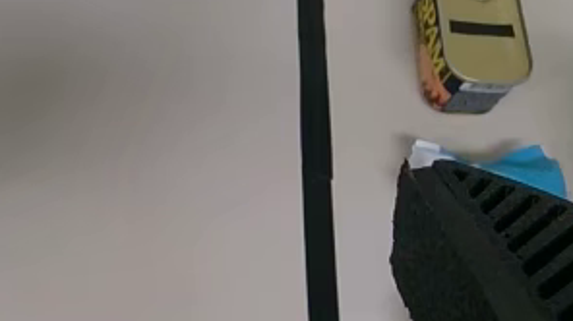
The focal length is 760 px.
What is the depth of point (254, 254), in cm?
45.0
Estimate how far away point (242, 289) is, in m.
0.44
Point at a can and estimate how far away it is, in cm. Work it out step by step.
Location: (473, 55)
Endpoints: (419, 36), (523, 26)
Size in the image = √((523 - 419)² + (36 - 26)²) = 104 px
True size ≈ 6.4 cm
Depth = focal length · true size / size in the image = 760 · 6.4 / 104 = 46.8 cm
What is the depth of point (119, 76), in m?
0.49
